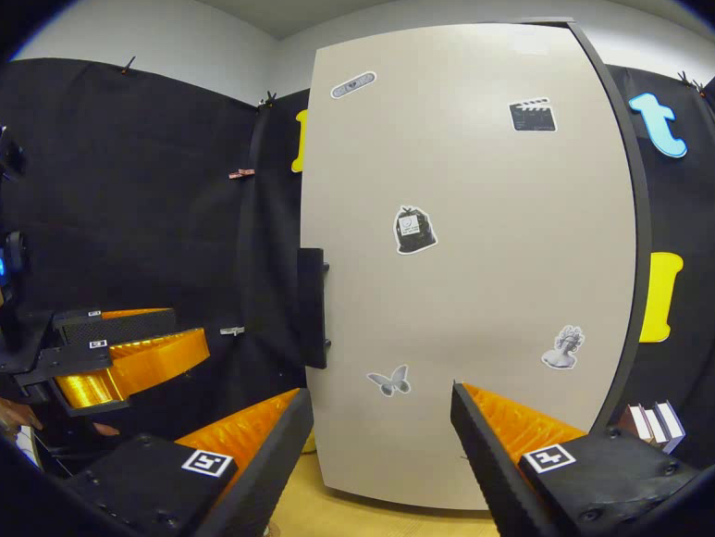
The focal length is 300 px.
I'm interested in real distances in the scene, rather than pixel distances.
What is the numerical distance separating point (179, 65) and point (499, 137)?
1467mm

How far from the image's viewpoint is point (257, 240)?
988 mm

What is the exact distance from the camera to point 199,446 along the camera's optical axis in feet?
0.266

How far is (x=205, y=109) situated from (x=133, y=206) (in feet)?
1.640

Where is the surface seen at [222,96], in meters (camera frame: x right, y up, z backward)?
(-0.558, 0.767, -0.915)

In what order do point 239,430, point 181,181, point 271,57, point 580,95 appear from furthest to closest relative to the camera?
1. point 271,57
2. point 181,181
3. point 580,95
4. point 239,430

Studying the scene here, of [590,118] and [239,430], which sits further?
[590,118]

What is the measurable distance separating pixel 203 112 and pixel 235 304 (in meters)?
0.819

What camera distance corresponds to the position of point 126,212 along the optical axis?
68.6 centimetres

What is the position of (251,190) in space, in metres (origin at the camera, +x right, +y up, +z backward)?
(-0.387, 0.315, -0.990)

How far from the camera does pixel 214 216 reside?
92.4 centimetres

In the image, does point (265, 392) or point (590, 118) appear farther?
point (265, 392)

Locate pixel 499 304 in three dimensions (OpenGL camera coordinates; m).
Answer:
(0.133, -0.039, -0.255)

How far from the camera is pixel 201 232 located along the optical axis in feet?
2.922

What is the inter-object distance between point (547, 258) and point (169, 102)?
1.195 meters

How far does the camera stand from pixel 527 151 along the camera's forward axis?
230mm

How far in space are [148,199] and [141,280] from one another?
11.19 inches

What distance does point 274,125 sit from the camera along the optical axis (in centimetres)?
97.8

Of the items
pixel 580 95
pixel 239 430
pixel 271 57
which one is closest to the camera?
pixel 239 430

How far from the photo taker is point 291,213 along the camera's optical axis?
0.927m

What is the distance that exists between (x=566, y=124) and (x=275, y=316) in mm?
958

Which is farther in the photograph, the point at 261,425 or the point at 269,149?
the point at 269,149

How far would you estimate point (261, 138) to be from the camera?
1008 mm
